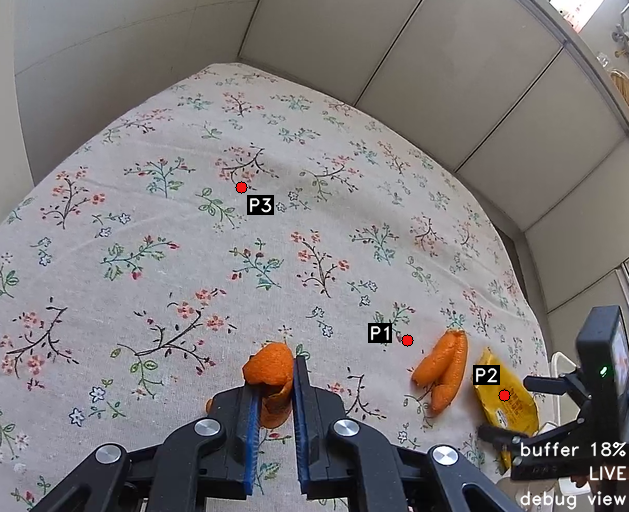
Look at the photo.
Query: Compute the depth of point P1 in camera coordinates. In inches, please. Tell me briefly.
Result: It's roughly 9.8 inches from the lens.
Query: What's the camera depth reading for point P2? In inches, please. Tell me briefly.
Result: Somewhere near 9.9 inches.
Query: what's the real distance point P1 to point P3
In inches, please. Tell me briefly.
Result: approx 7.4 inches
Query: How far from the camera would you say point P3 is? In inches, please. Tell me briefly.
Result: Close to 10.3 inches.
